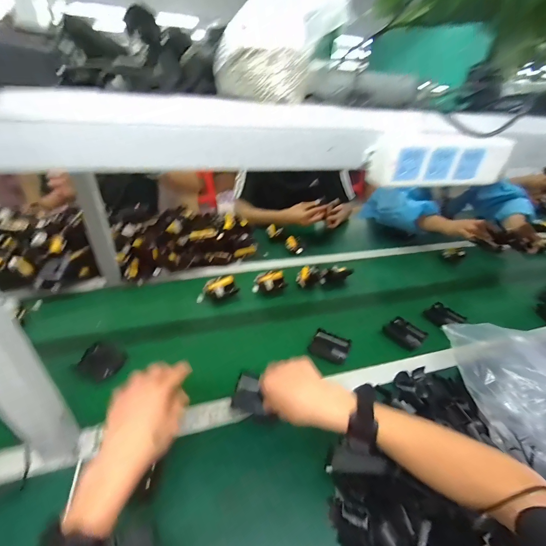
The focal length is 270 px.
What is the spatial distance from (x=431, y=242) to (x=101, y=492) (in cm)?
116.6

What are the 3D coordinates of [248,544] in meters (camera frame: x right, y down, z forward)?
(-0.037, 0.392, 0.398)

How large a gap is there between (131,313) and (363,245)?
38.95 inches

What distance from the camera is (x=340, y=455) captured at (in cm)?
36.4

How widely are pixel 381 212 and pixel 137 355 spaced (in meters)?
0.970

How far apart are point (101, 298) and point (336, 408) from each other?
77.2cm

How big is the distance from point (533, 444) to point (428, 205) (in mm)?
734

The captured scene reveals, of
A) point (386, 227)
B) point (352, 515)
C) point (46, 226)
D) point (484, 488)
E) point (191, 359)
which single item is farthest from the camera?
point (386, 227)

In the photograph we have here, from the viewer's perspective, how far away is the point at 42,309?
0.711 metres

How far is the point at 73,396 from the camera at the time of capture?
0.472 metres

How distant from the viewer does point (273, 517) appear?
0.423 metres

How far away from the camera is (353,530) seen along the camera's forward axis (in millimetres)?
352

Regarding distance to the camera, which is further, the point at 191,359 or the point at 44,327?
the point at 44,327

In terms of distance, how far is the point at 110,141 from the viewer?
36.2 cm

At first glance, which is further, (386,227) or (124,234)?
(386,227)

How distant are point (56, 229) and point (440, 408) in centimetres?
95.7

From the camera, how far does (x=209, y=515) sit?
40.5cm

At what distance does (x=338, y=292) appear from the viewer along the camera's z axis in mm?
809

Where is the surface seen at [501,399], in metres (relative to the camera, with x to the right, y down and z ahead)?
(0.348, 0.192, 0.426)

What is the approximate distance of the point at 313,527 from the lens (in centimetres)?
41.9

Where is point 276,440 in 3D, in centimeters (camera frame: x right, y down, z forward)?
(0.6, 29.2, 48.1)

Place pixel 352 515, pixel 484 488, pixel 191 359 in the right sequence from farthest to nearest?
pixel 191 359 → pixel 352 515 → pixel 484 488

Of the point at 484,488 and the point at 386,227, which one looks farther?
the point at 386,227
